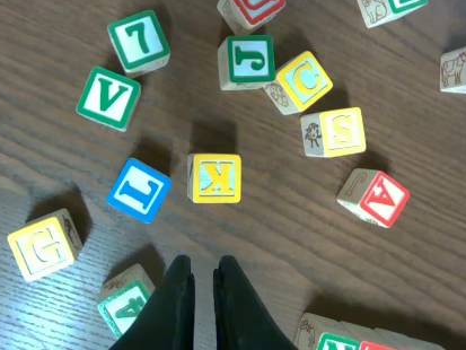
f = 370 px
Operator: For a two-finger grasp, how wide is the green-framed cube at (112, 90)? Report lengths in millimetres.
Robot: 31 mm
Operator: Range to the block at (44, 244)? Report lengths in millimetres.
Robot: 211 mm
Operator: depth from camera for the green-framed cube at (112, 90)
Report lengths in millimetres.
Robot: 217 mm
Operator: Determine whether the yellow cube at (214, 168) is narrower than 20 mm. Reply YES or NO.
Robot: NO
